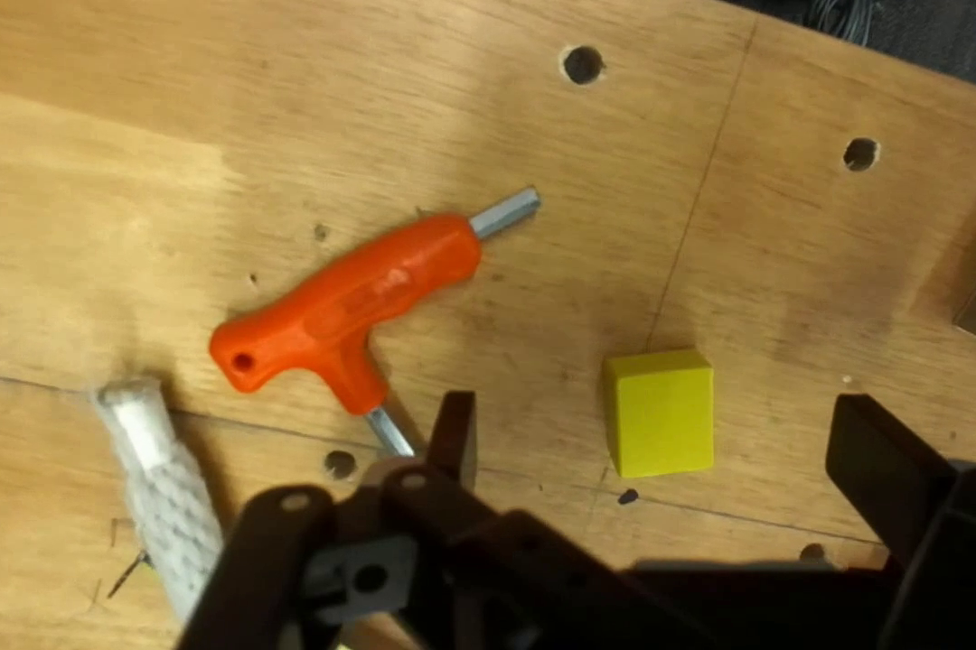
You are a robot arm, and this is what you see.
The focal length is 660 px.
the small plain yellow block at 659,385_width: 2.9 centimetres.
